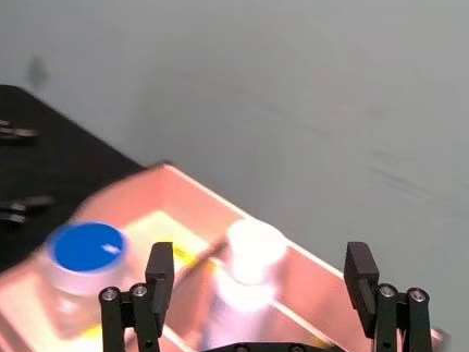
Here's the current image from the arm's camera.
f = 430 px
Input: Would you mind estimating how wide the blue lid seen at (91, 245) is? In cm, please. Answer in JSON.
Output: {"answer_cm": 5.1}
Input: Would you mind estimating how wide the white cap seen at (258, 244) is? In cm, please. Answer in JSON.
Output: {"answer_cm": 3.3}
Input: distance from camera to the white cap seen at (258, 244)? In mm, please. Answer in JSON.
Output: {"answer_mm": 263}
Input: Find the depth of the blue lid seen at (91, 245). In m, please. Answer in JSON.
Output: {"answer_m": 0.299}
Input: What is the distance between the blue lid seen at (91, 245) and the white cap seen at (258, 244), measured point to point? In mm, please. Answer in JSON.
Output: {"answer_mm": 121}
